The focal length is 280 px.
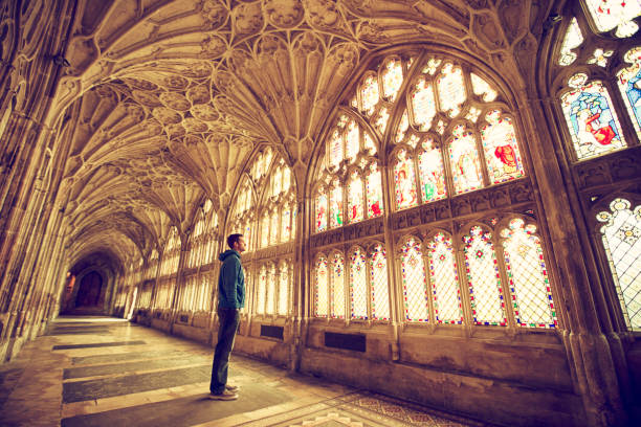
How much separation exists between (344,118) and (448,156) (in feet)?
14.0

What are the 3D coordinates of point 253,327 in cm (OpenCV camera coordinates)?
(-247, 423, 1043)

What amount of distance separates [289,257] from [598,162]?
8082mm

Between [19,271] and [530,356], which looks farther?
[19,271]

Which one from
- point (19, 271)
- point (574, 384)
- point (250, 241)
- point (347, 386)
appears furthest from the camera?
point (250, 241)

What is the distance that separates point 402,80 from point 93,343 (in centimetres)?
1443

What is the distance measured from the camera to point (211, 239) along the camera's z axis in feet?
53.4

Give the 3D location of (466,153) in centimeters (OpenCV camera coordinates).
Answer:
(316, -130, 606)

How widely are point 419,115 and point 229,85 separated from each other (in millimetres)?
6706

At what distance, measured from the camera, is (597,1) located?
4762 mm

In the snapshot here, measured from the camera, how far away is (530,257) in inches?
189

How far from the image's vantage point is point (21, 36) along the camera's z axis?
3885mm

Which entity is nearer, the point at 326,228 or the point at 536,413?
the point at 536,413

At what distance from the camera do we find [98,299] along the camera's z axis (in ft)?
142

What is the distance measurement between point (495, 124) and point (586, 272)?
326cm

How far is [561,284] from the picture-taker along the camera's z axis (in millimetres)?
4203

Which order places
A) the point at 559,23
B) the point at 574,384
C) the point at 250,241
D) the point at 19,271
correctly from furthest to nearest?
the point at 250,241, the point at 19,271, the point at 559,23, the point at 574,384

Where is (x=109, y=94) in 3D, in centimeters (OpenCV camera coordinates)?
(-812, -457, 1079)

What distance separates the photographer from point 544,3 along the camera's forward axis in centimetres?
508

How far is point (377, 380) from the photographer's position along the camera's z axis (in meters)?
5.94

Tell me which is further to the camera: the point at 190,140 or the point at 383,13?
the point at 190,140

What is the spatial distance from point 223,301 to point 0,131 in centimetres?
392

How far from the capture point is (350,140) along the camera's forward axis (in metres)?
9.11
